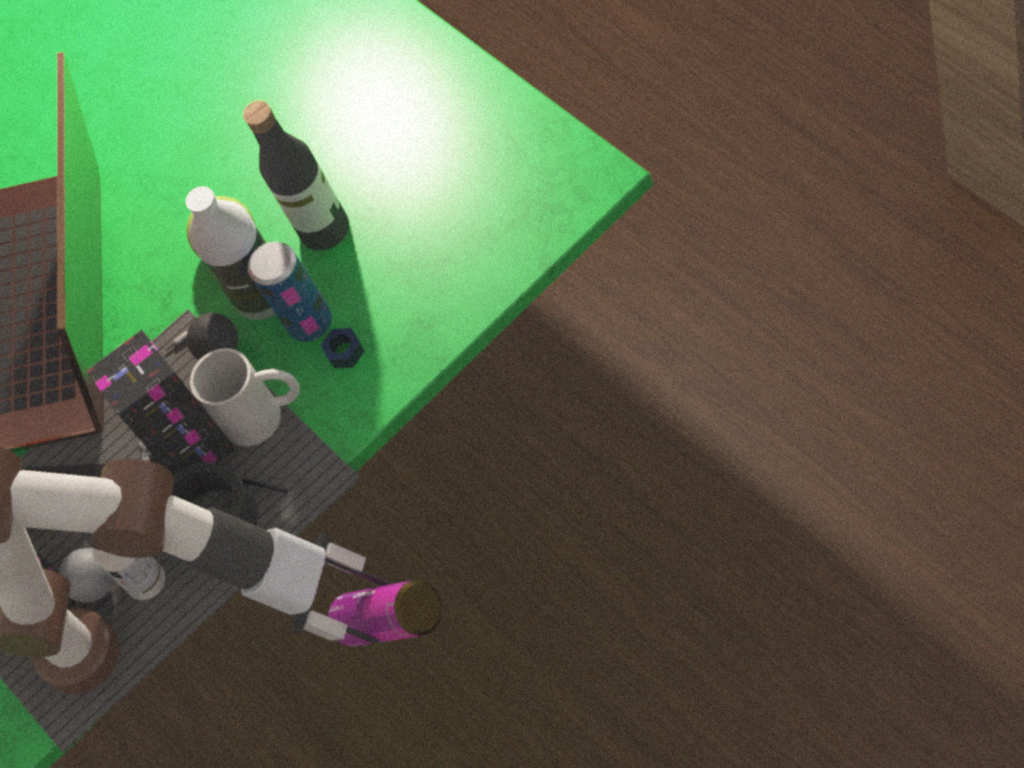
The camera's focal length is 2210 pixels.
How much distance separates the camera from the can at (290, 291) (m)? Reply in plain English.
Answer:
The can at (290, 291) sits 2.33 meters from the camera.
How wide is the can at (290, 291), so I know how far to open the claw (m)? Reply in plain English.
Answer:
Width-wise, the can at (290, 291) comes in at 0.05 meters.
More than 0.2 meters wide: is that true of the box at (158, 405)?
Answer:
No.
